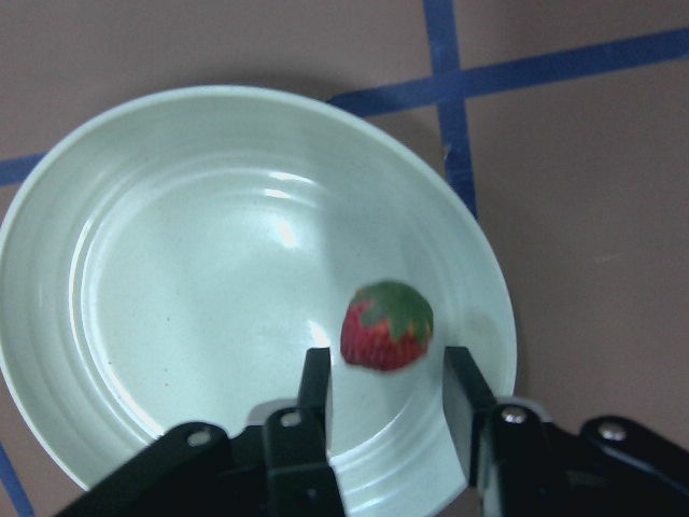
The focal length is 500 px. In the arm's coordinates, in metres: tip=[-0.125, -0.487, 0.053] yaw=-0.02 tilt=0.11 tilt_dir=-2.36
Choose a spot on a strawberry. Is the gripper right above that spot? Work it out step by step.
Strawberry: pixel (385, 334)
Spot straight below the gripper: (391, 346)
Error right in the picture ~ -0.001 m
Error up in the picture ~ 0.005 m
Picture right, in the arm's axes = (cos(yaw), sin(yaw)) = (cos(-0.02), sin(-0.02)) = (1.000, -0.020)
Picture up, in the arm's axes = (-sin(yaw), cos(yaw)) = (0.020, 1.000)
Move = error right * picture right + error up * picture up = -0.001 * (1.000, -0.020) + 0.005 * (0.020, 1.000) = (-0.001, 0.005) m
Target = tip + move = (-0.125, -0.487) + (-0.001, 0.005) = (-0.126, -0.482) m
Distance to move = sqrt((-0.001)**2 + 0.005**2) = 0.005 m
Lined up (within 0.02 m)? 0.005 < 0.02, so yes
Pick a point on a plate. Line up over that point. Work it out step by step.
Plate: pixel (192, 241)
Spot straight below the gripper: (391, 346)
Error right in the picture ~ -0.080 m
Error up in the picture ~ 0.032 m
Picture right, in the arm's axes = (cos(yaw), sin(yaw)) = (cos(-0.02), sin(-0.02)) = (1.000, -0.020)
Picture up, in the arm's axes = (-sin(yaw), cos(yaw)) = (0.020, 1.000)
Move = error right * picture right + error up * picture up = -0.080 * (1.000, -0.020) + 0.032 * (0.020, 1.000) = (-0.079, 0.034) m
Target = tip + move = (-0.125, -0.487) + (-0.079, 0.034) = (-0.204, -0.453) m
Distance to move = sqrt((-0.079)**2 + 0.034**2) = 0.086 m
Already lined up (within 0.02 m)? 0.086 >= 0.02, so no
